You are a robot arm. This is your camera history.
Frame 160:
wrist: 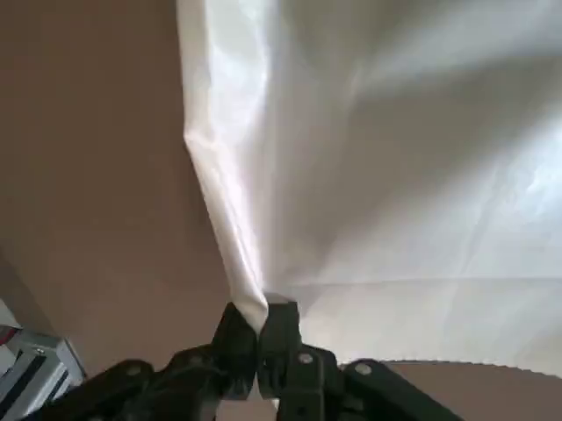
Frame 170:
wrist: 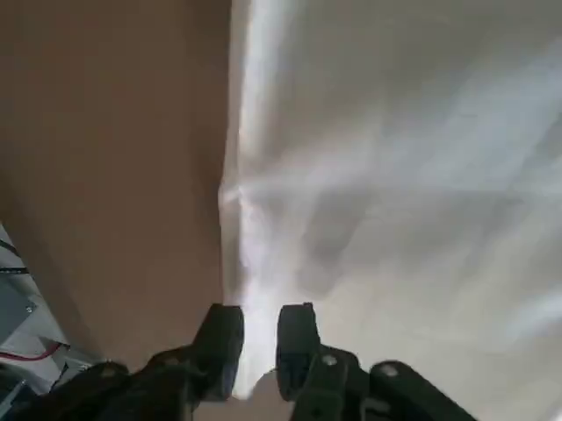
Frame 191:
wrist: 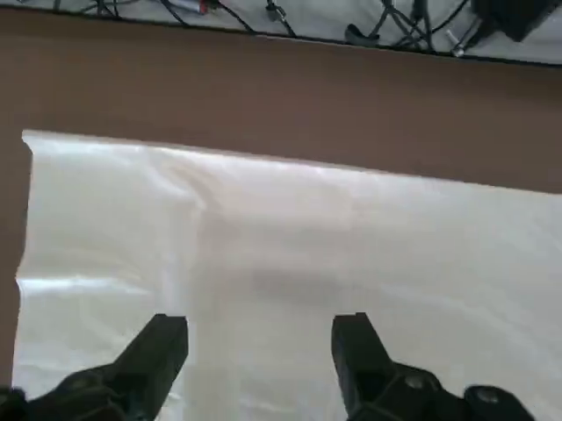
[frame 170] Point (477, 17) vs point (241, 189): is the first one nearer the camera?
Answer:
yes
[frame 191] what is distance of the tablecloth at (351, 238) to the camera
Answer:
From the lens, the tablecloth at (351, 238) is about 18.4 inches away.
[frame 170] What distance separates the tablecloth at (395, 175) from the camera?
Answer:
Relative to the camera, the tablecloth at (395, 175) sits at a depth of 5.4 inches.
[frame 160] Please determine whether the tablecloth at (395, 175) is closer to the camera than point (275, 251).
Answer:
yes
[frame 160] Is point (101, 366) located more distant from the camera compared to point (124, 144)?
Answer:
yes
